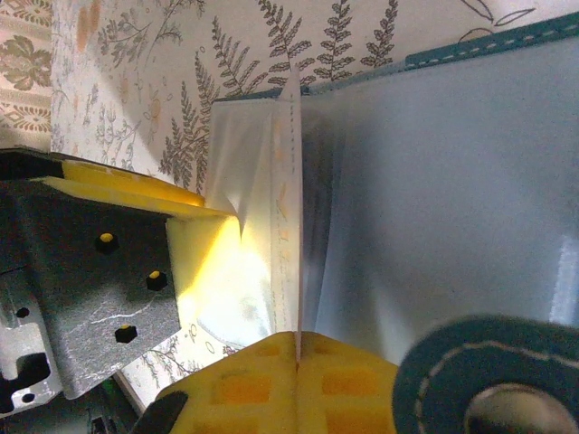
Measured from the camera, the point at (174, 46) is 0.191 m away.
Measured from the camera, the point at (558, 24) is 0.070 m away.
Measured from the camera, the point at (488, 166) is 0.077 m away.
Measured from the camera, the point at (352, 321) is 0.106 m away.
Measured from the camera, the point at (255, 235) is 0.132 m away.
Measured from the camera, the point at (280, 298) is 0.121 m away.
